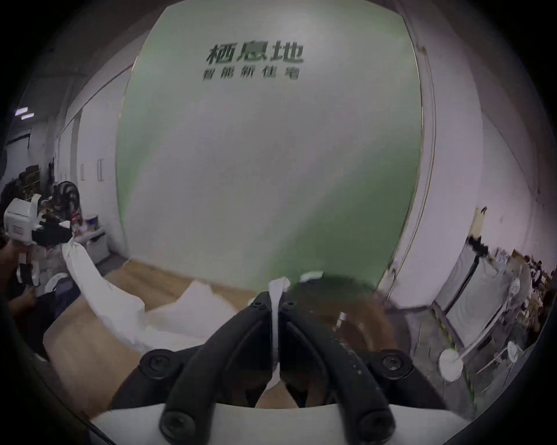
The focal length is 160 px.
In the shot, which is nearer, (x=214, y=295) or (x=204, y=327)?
(x=204, y=327)

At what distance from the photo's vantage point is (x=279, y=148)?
41.7 centimetres

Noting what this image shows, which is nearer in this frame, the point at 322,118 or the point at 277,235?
the point at 322,118

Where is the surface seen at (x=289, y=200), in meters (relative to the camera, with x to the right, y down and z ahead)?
(0.030, -0.062, 0.463)

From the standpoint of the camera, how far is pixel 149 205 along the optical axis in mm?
499

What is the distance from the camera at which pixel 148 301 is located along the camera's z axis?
1.403 ft

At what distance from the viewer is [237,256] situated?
1.769 feet

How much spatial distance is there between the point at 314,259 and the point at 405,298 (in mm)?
1403

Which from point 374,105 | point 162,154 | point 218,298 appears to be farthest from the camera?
point 218,298

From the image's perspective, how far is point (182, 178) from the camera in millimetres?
459

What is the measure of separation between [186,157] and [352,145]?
1.622ft

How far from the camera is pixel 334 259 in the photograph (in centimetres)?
51.7

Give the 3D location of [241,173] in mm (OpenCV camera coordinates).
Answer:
(-106, -139, 447)

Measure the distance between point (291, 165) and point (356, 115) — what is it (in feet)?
0.799

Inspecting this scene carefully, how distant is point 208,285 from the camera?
583 millimetres

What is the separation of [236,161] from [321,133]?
248 millimetres

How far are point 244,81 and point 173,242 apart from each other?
60.1cm

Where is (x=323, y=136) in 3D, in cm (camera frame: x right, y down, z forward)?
(12.1, -23.5, 39.7)

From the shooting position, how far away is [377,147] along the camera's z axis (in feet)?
1.277

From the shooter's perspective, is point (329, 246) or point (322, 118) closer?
point (322, 118)

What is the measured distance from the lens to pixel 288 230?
493 millimetres

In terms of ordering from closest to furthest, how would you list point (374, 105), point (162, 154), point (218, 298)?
point (374, 105), point (162, 154), point (218, 298)

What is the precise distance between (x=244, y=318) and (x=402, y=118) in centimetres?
61.1
